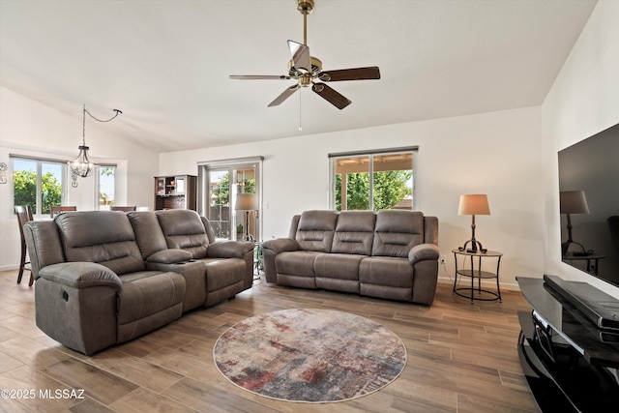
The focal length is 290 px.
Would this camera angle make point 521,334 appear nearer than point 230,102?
Yes

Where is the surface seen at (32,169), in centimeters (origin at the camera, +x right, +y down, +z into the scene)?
(-529, -70, 546)

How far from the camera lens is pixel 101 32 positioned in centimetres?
322

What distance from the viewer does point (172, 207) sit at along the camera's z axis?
6.91 metres

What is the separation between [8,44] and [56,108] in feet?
6.21

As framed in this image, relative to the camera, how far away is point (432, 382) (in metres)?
1.82

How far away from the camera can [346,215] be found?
14.5ft

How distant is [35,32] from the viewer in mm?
3367

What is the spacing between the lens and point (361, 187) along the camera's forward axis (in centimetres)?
498

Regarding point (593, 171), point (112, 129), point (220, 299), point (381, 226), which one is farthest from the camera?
point (112, 129)

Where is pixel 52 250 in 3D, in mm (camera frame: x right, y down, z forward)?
(-2157, 374, 2400)

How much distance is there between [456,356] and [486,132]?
3.20m

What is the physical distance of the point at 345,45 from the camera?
2.94 m

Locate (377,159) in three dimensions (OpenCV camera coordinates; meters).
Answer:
(1.16, -0.81, 4.86)

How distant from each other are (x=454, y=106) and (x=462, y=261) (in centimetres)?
222

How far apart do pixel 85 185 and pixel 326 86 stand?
617cm

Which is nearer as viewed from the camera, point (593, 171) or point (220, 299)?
point (593, 171)

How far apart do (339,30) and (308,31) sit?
310 millimetres

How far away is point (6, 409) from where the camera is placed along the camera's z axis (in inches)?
61.1

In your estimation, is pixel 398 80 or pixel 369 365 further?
pixel 398 80

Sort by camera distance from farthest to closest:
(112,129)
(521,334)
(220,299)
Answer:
(112,129)
(220,299)
(521,334)

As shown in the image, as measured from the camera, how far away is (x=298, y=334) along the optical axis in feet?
8.26

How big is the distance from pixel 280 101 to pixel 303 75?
673mm
